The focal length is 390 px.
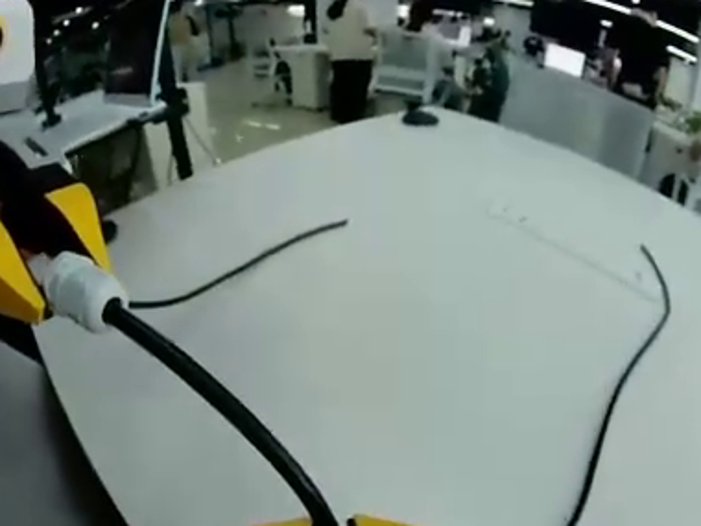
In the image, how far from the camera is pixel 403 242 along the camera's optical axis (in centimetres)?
48.0

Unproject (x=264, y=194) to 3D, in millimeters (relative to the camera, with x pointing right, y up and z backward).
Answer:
(-130, 108, -588)

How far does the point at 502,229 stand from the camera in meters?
0.527

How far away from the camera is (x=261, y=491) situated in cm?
22.1

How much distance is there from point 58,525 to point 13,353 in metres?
0.192

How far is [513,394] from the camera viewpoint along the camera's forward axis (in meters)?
0.295

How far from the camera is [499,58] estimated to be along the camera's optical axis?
239.6cm

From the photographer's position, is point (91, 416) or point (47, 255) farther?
point (91, 416)

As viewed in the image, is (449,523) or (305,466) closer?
(449,523)

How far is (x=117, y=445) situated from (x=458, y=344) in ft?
0.999

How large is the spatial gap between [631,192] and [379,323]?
2.679ft

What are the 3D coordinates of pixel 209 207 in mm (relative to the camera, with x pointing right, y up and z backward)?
(-208, 88, -556)

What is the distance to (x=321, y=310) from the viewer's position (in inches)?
14.64

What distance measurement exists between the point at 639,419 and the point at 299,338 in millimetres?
333

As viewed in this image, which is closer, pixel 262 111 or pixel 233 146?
pixel 233 146

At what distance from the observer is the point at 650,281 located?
455mm

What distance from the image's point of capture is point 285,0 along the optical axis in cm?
473.9
